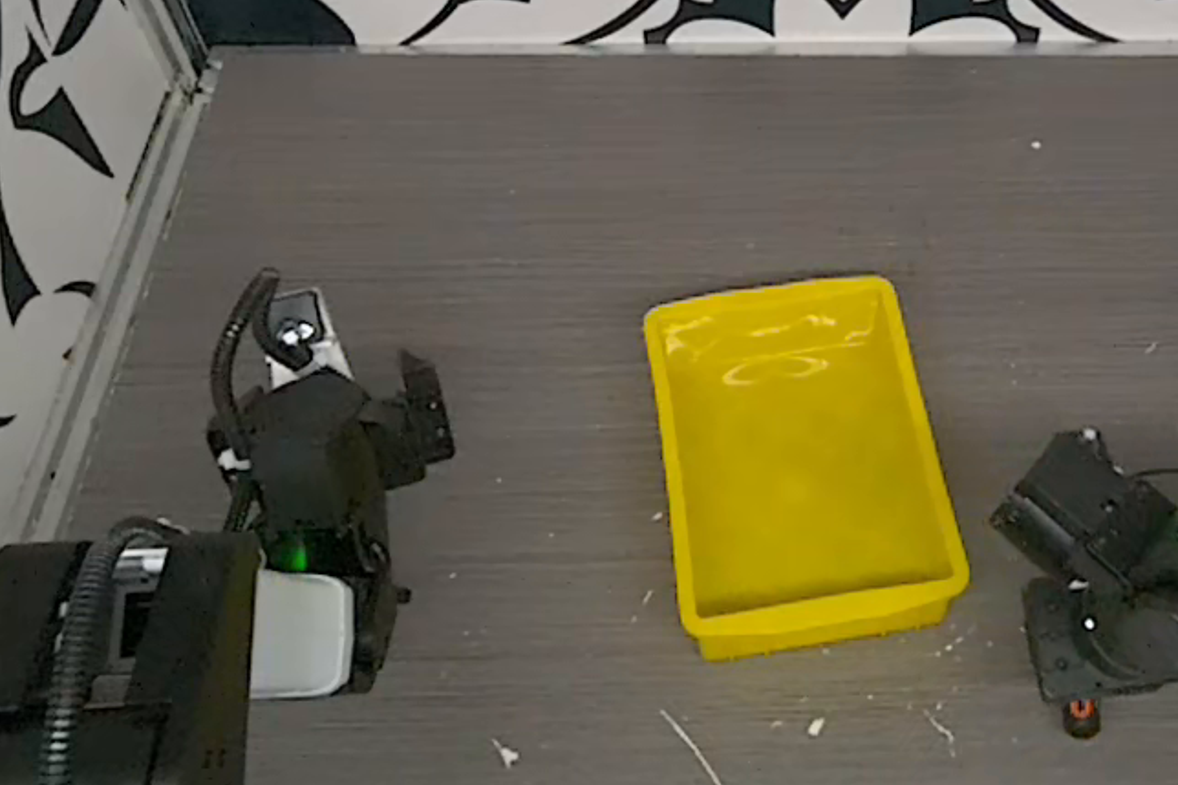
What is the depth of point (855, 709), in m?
0.87
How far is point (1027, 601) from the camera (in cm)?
78.3
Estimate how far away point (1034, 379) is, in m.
1.02
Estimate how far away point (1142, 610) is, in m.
0.62
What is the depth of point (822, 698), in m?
0.88
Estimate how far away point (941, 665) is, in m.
0.89
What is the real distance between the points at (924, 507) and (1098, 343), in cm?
23.0
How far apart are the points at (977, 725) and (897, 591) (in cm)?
10.4
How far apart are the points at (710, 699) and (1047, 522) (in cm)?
30.3
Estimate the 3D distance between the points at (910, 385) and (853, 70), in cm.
39.8
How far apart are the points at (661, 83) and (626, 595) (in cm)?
50.4
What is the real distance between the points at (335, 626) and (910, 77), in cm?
75.9
